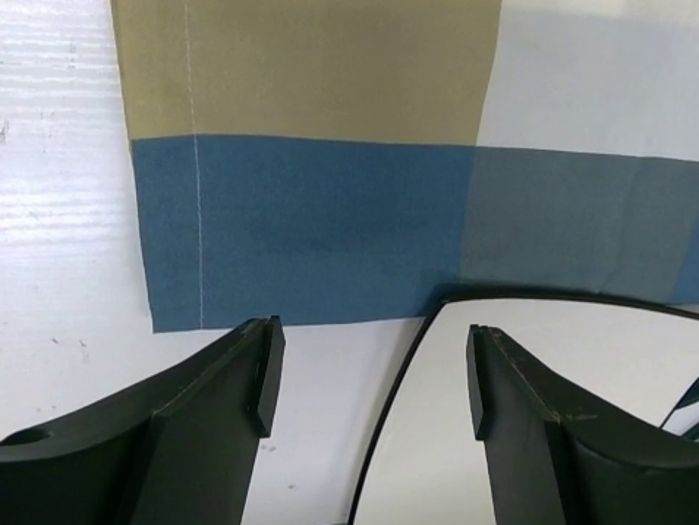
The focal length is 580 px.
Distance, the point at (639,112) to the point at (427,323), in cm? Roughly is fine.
14 centimetres

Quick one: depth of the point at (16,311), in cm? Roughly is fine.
26 centimetres

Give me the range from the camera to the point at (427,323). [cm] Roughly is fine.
29 centimetres

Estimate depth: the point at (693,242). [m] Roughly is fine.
0.31 metres

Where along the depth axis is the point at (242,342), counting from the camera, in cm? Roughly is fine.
13 centimetres

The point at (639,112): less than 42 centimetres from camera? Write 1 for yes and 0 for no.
1

